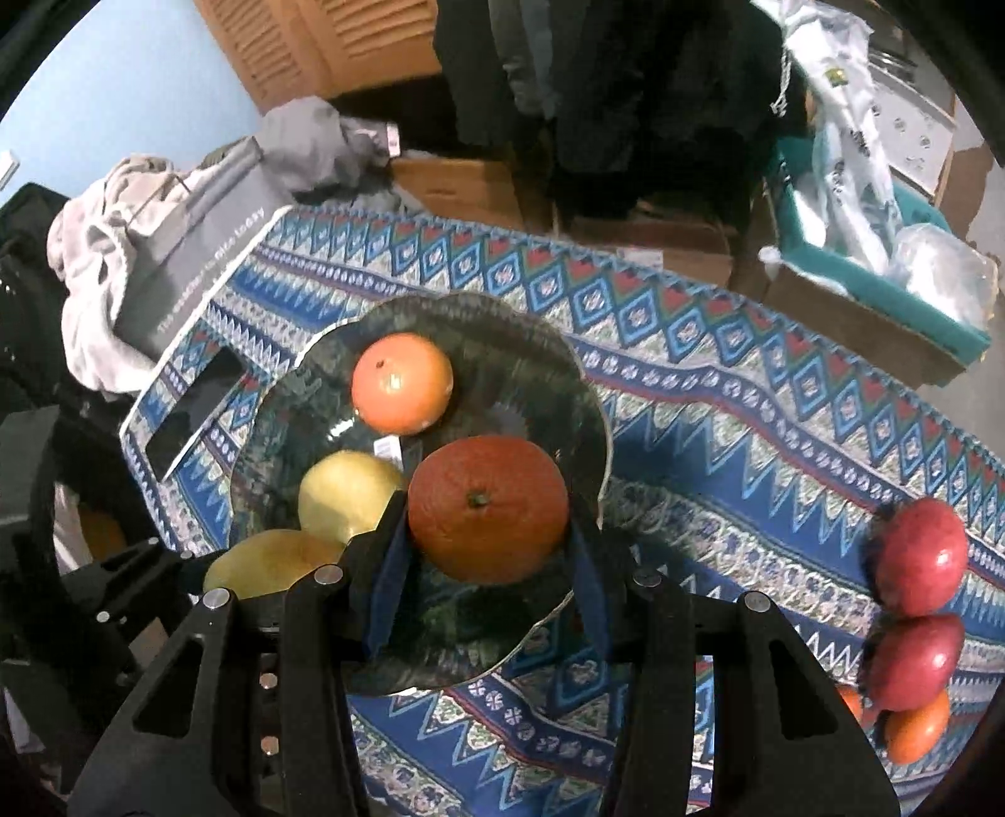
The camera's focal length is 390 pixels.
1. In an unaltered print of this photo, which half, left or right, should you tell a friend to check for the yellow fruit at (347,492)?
Left.
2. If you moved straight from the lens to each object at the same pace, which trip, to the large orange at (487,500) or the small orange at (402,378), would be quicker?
The large orange.
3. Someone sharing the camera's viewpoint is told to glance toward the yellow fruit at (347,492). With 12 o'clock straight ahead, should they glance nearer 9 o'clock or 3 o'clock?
9 o'clock.
